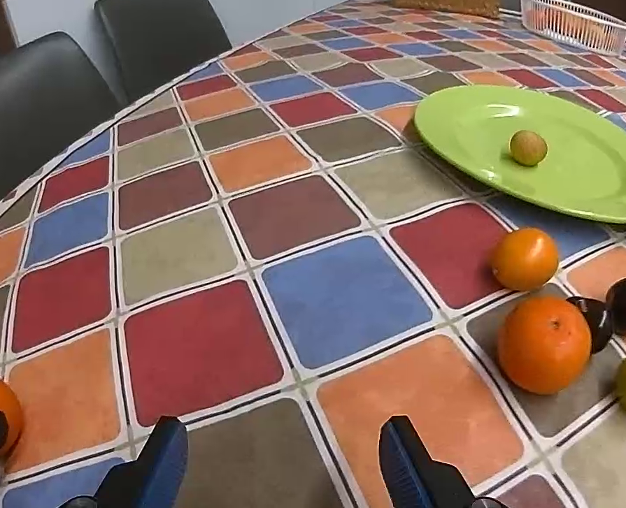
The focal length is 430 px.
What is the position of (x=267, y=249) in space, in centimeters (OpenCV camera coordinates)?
(-2.5, -0.3, 23.4)

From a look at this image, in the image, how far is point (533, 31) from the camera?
71.5 centimetres

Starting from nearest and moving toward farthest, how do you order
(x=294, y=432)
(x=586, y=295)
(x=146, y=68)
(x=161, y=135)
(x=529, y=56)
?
(x=294, y=432) < (x=586, y=295) < (x=161, y=135) < (x=529, y=56) < (x=146, y=68)

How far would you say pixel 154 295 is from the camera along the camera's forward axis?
0.698ft

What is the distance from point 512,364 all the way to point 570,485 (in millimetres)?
54

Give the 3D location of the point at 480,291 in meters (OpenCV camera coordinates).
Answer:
(0.083, 0.016, 0.201)

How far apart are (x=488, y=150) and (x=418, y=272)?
0.476 ft

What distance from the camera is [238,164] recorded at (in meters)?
0.31

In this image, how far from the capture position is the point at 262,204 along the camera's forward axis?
0.874 ft

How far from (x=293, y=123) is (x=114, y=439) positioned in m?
0.29

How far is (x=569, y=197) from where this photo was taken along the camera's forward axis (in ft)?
0.82

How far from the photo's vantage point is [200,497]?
0.13 metres

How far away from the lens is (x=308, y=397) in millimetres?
164

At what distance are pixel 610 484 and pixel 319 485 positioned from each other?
11.6 centimetres

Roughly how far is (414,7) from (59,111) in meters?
0.77

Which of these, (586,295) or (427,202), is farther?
(427,202)

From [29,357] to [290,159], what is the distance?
21.6 cm

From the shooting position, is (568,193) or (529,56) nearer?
(568,193)

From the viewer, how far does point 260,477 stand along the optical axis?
13.9 cm

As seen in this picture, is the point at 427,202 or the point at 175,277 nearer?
the point at 175,277

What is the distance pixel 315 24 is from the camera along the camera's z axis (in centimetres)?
71.9

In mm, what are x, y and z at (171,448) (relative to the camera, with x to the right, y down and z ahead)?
(-35, 48, 96)

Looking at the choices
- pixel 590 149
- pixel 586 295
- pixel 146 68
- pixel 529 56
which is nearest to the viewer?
pixel 586 295
